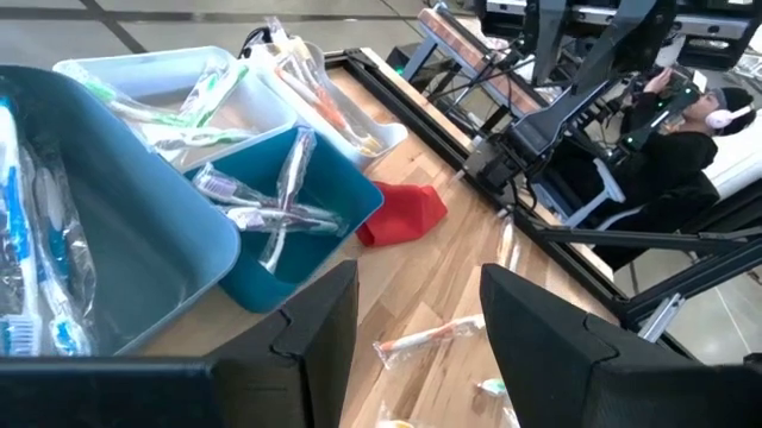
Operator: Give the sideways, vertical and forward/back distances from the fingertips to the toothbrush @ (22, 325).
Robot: Left 20.3 cm / down 6.8 cm / forward 7.5 cm.
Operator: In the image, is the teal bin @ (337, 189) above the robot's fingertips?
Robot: Yes.
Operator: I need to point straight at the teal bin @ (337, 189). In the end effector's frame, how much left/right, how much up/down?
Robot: Left 6.5 cm / down 6.7 cm.
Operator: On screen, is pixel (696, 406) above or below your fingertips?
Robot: Below.
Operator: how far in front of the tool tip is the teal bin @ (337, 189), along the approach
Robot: 33.5 cm.
